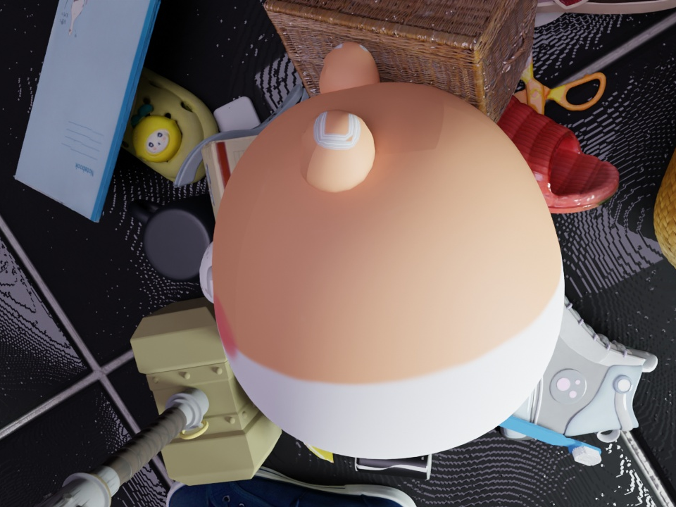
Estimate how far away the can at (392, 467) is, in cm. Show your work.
Edges: (354, 467), (431, 467)
Physical span: about 8.5 cm
Apparent span = 431 - 354 = 77 px
Focal length: about 650 px
Distance from the camera = focal length * physical span / apparent span = 650 * 8.5 / 77 = 71.8 cm
